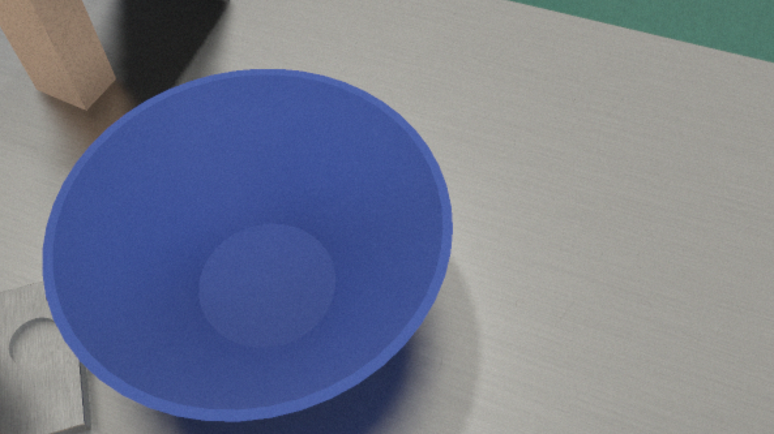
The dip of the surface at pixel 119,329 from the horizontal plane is 53 degrees.
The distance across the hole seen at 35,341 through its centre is 2.7 cm.
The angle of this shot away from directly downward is 32 degrees.
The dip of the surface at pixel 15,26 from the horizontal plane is 90 degrees.
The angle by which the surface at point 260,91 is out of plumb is 32 degrees.
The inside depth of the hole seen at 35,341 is 0.5 cm.
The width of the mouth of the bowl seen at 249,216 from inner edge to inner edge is 18.3 cm.
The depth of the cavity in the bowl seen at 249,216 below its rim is 6.9 cm.
